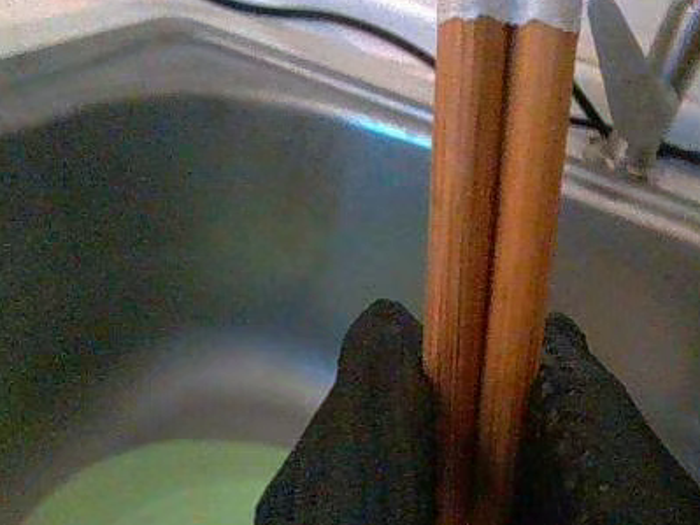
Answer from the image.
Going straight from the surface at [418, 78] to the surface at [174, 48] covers 139 mm.
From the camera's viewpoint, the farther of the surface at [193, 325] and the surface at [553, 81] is the surface at [193, 325].
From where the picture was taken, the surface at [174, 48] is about 368 mm away.
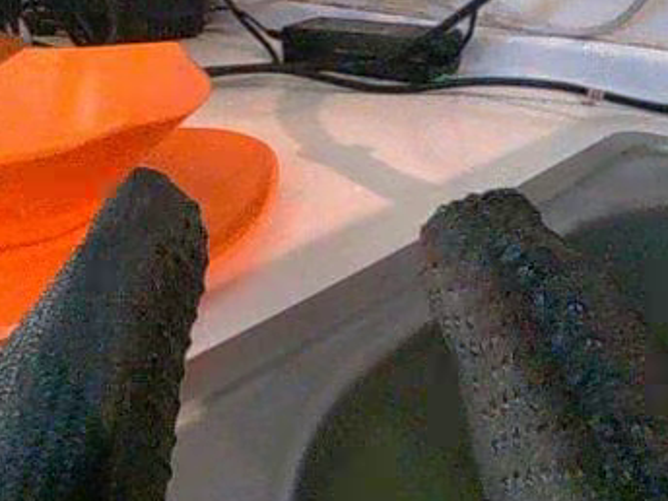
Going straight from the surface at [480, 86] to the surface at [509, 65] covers 41 mm.
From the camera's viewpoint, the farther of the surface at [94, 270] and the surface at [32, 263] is the surface at [32, 263].
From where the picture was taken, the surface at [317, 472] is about 227 mm away.
